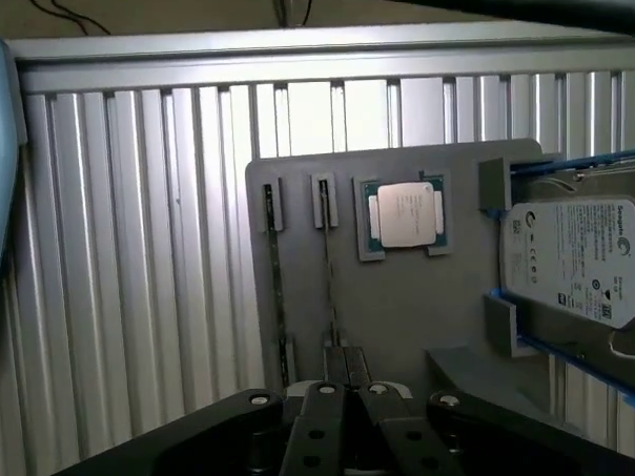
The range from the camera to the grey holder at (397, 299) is 29.3 cm.
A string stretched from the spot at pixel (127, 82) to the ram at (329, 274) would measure 19.3 cm.
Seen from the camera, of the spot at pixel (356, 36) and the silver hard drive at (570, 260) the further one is the spot at pixel (356, 36).
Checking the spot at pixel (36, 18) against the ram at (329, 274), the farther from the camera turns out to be the spot at pixel (36, 18).
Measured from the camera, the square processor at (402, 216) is 27.6 cm away.
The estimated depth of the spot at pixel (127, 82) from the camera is 28.4 cm.
